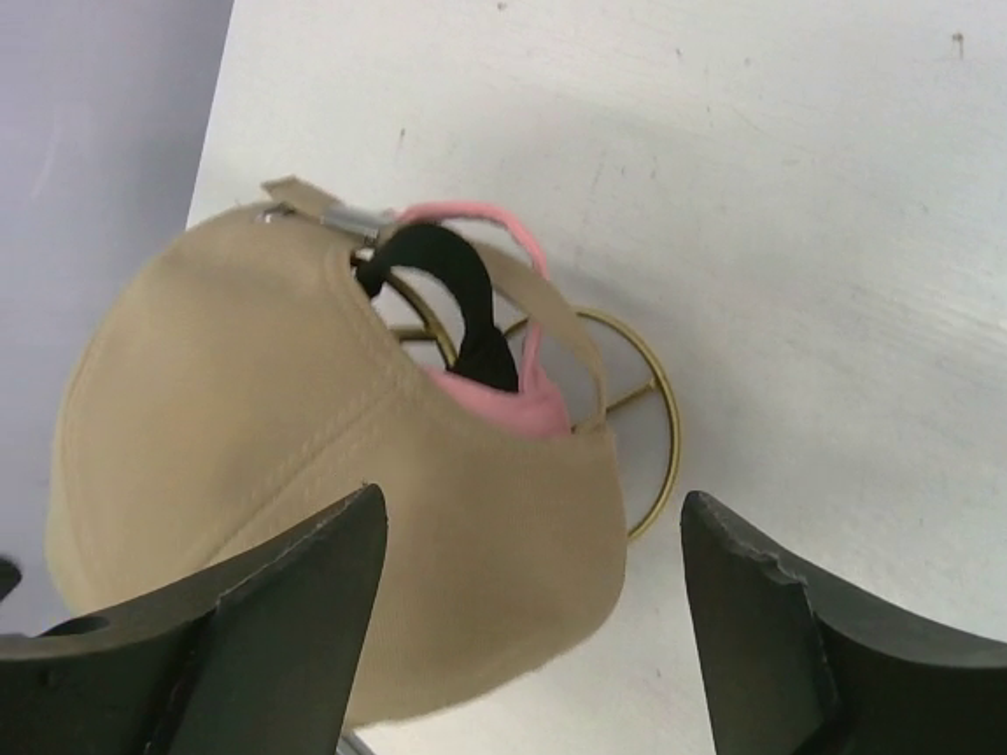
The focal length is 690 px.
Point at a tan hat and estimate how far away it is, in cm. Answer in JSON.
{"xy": [242, 389], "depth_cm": 17.3}
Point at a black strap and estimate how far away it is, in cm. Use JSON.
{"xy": [422, 246], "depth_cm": 18.0}
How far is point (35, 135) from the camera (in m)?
0.516
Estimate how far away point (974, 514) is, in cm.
29.1
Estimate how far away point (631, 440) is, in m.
0.374
